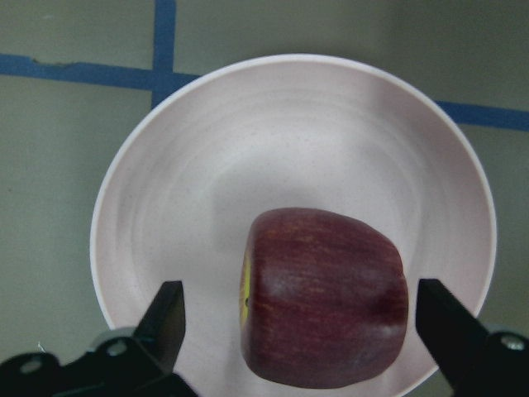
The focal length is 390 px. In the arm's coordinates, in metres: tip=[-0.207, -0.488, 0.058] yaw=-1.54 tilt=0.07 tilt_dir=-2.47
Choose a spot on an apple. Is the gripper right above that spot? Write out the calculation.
Apple: pixel (324, 295)
Going straight down, the gripper lands at: (298, 290)
Error right in the image ≈ 0.007 m
Error up in the image ≈ 0.010 m
Image right, in the arm's axes = (cos(yaw), sin(yaw)) = (cos(-1.54), sin(-1.54)) = (0.031, -1.000)
Image up, in the arm's axes = (-sin(yaw), cos(yaw)) = (1.000, 0.031)
Move = error right · image right + error up · image up = 0.007 · (0.031, -1.000) + 0.010 · (1.000, 0.031) = (0.010, -0.007) m
Target = tip + move = (-0.207, -0.488) + (0.010, -0.007) = (-0.197, -0.495) m
Length of the move = √(0.010² + (-0.007)²) = 0.012 m
Lined up (within 0.02 m)? 0.012 < 0.02, so yes
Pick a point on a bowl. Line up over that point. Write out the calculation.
Bowl: pixel (296, 130)
Going straight down, the gripper lands at: (298, 290)
Error right in the image ≈ 0.004 m
Error up in the image ≈ 0.061 m
Image right, in the arm's axes = (cos(yaw), sin(yaw)) = (cos(-1.54), sin(-1.54)) = (0.031, -1.000)
Image up, in the arm's axes = (-sin(yaw), cos(yaw)) = (1.000, 0.031)
Move = error right · image right + error up · image up = 0.004 · (0.031, -1.000) + 0.061 · (1.000, 0.031) = (0.061, -0.002) m
Target = tip + move = (-0.207, -0.488) + (0.061, -0.002) = (-0.146, -0.490) m
Length of the move = √(0.061² + (-0.002)²) = 0.061 m
Lined up already (within 0.02 m)? 0.061 ≥ 0.02, so no
